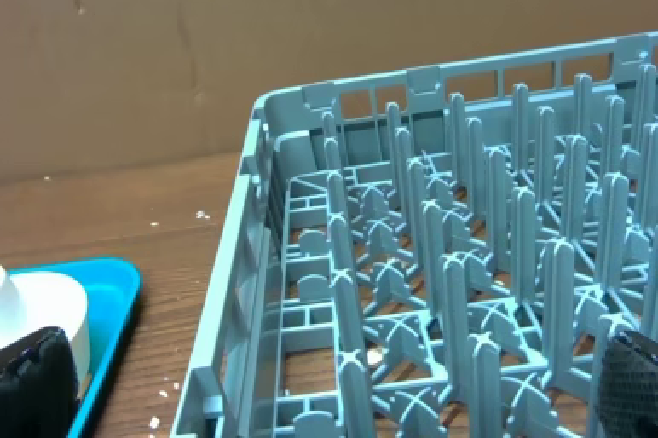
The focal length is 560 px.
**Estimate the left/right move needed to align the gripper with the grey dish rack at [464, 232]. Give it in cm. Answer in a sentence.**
I need to move sideways to line up with the grey dish rack, and the move is 9.0 centimetres right.

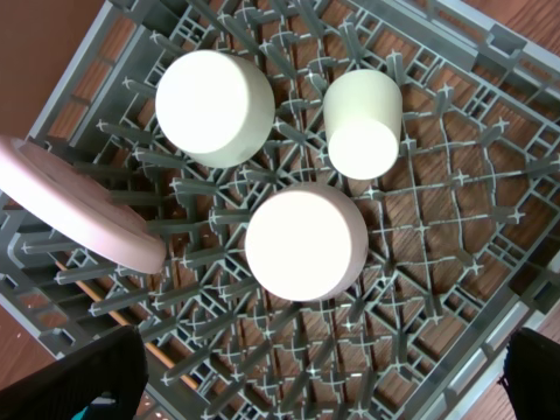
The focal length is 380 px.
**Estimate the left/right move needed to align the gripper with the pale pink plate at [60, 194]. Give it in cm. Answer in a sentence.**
I need to move sideways to line up with the pale pink plate, and the move is 19.6 centimetres left.

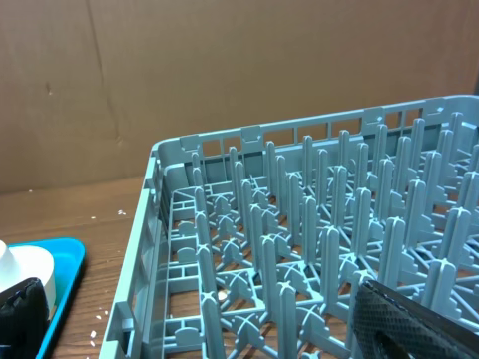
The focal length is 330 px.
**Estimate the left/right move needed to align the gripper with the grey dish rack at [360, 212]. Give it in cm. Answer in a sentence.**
I need to move sideways to line up with the grey dish rack, and the move is 15.6 centimetres right.

